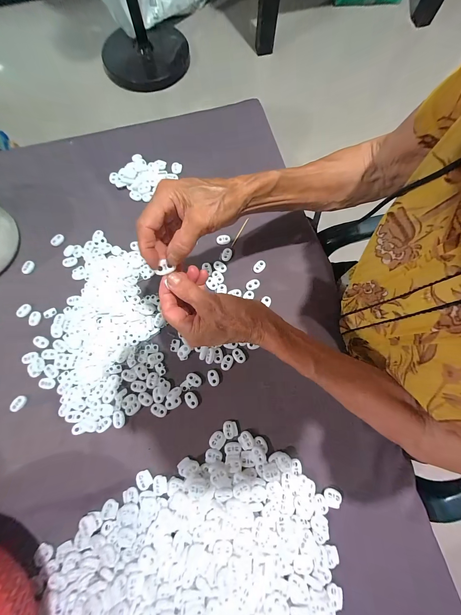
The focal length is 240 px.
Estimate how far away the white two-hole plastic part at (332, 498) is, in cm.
30.9
